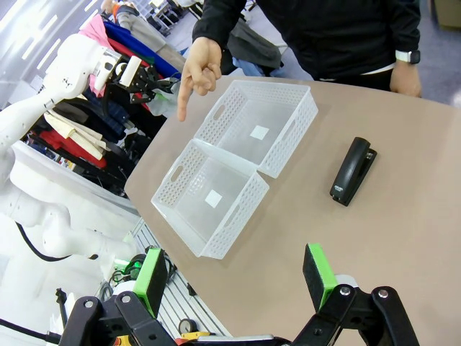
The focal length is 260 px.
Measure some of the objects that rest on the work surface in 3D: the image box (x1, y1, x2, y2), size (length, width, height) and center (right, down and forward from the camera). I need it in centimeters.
- black stapler: [330, 137, 377, 206]; [12.0, 3.1, 5.2]; [21.7, -0.1, 42.6] cm

